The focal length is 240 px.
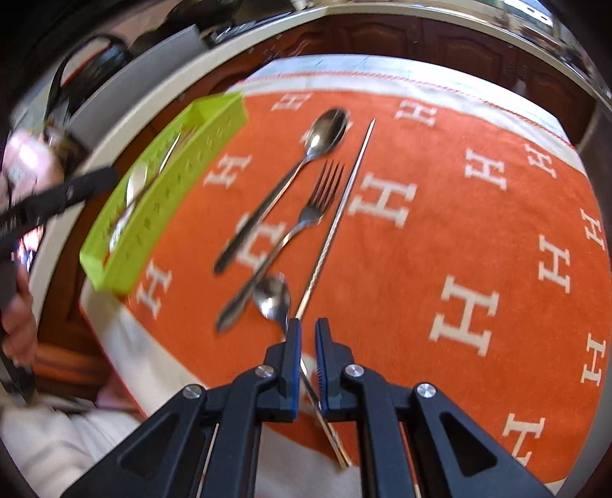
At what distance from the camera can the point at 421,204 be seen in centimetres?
16.8

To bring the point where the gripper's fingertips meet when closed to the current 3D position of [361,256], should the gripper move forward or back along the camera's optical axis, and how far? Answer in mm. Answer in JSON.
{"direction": "forward", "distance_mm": 34}

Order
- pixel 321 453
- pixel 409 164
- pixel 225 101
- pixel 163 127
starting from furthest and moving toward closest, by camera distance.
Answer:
pixel 163 127, pixel 225 101, pixel 409 164, pixel 321 453

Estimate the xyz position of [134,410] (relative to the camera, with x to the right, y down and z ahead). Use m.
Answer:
(-0.173, 0.147, 0.151)

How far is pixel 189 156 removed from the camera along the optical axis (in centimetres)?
22.2

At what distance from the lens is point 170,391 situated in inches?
6.04

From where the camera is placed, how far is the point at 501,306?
122 mm

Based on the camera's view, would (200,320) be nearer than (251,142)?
Yes

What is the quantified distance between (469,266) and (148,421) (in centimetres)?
19.6

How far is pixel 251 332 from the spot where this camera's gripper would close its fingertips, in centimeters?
5.2

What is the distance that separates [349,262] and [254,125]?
237mm

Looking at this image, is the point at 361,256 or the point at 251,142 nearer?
the point at 361,256

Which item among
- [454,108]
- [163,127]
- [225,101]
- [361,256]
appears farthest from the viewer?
[163,127]

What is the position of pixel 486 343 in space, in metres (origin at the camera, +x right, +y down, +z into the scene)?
(0.120, 0.053, 0.116)

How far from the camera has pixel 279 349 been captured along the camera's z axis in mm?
96

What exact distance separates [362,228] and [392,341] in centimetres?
8.5

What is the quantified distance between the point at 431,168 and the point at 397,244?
91 mm

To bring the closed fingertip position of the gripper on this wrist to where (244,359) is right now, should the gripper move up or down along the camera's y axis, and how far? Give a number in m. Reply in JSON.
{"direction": "down", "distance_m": 0.032}

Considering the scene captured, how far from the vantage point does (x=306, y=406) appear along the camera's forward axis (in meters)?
0.129

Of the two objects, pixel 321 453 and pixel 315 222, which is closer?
pixel 321 453

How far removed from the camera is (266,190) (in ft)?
0.696

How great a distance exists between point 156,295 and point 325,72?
1.401ft

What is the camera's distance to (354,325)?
146mm

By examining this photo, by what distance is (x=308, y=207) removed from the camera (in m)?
0.189

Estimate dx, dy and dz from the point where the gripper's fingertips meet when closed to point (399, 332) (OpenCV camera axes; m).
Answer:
(0.058, 0.007, 0.007)

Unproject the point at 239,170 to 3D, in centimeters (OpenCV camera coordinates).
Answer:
(-7.4, -10.3, 23.6)

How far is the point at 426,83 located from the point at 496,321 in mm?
343
